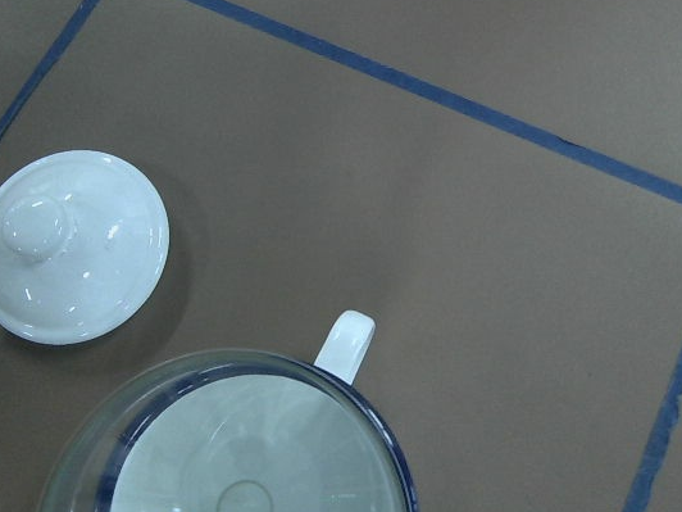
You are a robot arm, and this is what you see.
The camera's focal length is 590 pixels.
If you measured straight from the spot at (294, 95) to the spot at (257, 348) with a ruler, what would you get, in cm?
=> approximately 14.9cm
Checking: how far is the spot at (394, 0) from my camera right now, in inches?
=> approximately 14.3in
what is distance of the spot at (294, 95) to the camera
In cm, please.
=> approximately 35.0cm
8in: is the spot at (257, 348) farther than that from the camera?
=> yes
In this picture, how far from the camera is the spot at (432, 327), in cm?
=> approximately 31.2cm
